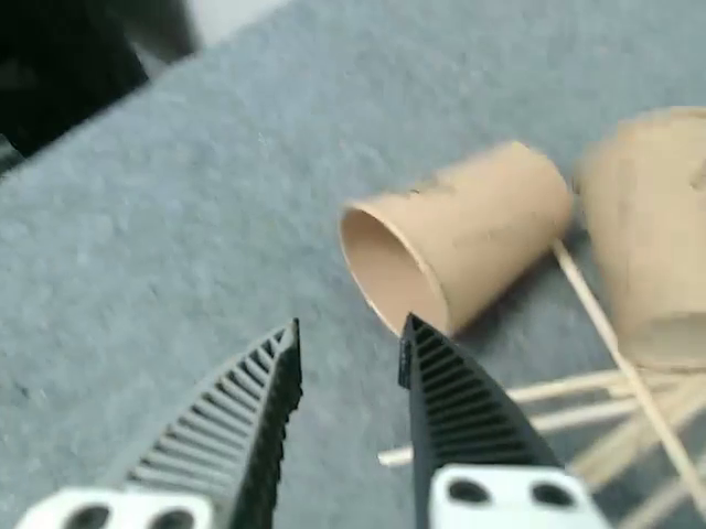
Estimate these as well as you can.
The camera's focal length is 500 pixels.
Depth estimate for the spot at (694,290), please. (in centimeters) 16.5
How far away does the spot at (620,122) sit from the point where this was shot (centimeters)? 28.7
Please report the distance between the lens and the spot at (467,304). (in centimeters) 18.9
